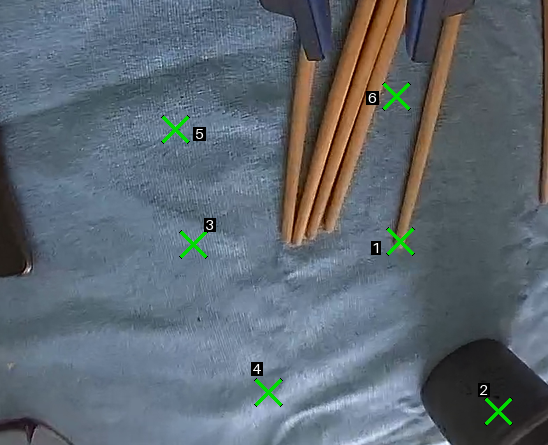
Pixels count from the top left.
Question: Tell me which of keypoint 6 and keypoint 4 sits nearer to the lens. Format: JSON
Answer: {"estimate": "keypoint 6"}

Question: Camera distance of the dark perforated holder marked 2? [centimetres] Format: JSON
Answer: {"estimate_cm": 21.1}

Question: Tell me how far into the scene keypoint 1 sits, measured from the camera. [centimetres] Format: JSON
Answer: {"estimate_cm": 21.9}

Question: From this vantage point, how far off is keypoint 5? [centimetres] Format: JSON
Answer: {"estimate_cm": 18.2}

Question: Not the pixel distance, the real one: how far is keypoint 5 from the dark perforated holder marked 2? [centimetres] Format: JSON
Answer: {"estimate_cm": 23.1}

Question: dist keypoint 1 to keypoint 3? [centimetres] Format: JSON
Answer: {"estimate_cm": 10.5}

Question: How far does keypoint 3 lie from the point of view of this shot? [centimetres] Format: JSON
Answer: {"estimate_cm": 20.4}

